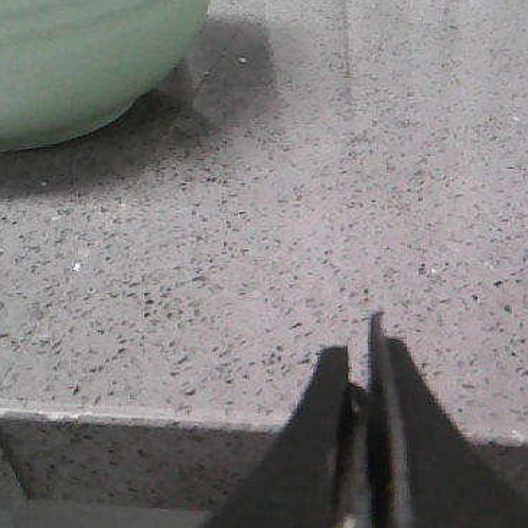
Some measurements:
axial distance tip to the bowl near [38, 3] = 136 mm
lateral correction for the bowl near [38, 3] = left: 103 mm
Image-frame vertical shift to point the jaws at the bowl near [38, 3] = up
